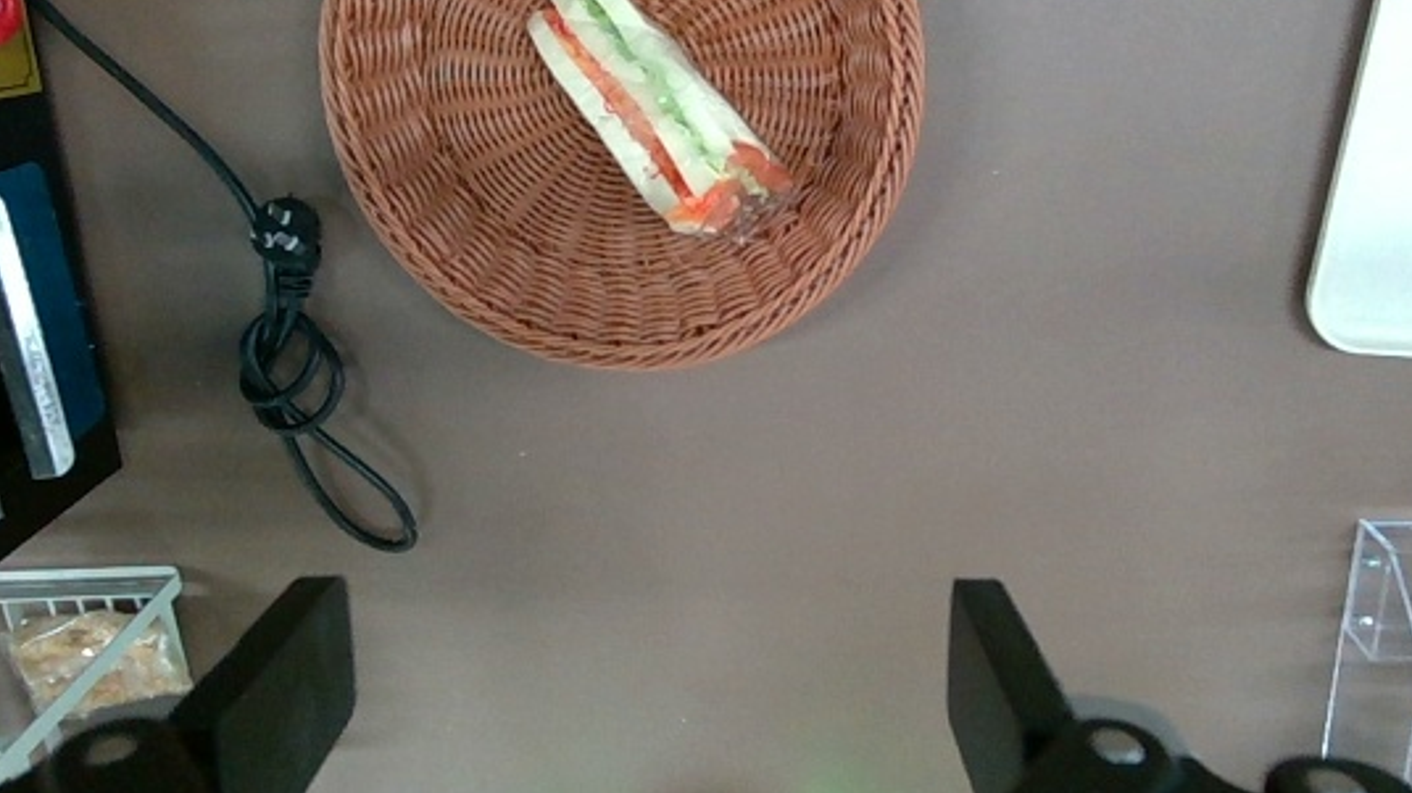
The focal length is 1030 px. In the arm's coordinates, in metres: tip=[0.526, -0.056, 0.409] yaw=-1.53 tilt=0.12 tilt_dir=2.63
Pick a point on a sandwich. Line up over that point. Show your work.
Sandwich: at (657, 106)
Spot straight below the gripper: (745, 208)
Gap right in the picture ~ -0.038 m
Gap up in the picture ~ 0.044 m
Picture right, in the arm's axes = (cos(yaw), sin(yaw)) = (cos(-1.53), sin(-1.53)) = (0.041, -0.999)
Picture up, in the arm's axes = (-sin(yaw), cos(yaw)) = (0.999, 0.041)
Move = gap right * picture right + gap up * picture up = -0.038 * (0.041, -0.999) + 0.044 * (0.999, 0.041) = (0.042, 0.040) m
Goal = tip + move = (0.526, -0.056) + (0.042, 0.040) = (0.568, -0.016) m
Length of the move = sqrt(0.042**2 + 0.040**2) = 0.058 m
Lined up before the move (within 0.02 m)? 0.058 >= 0.02, so no
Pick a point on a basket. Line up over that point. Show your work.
Basket: at (425, 191)
Spot straight below the gripper: (745, 208)
Gap right in the picture ~ -0.171 m
Gap up in the picture ~ -0.007 m
Picture right, in the arm's axes = (cos(yaw), sin(yaw)) = (cos(-1.53), sin(-1.53)) = (0.041, -0.999)
Picture up, in the arm's axes = (-sin(yaw), cos(yaw)) = (0.999, 0.041)
Move = gap right * picture right + gap up * picture up = -0.171 * (0.041, -0.999) + (-0.007) * (0.999, 0.041) = (-0.014, 0.171) m
Goal = tip + move = (0.526, -0.056) + (-0.014, 0.171) = (0.512, 0.115) m
Length of the move = sqrt((-0.014)**2 + 0.171**2) = 0.172 m
Lined up before the move (within 0.02 m)? 0.172 >= 0.02, so no
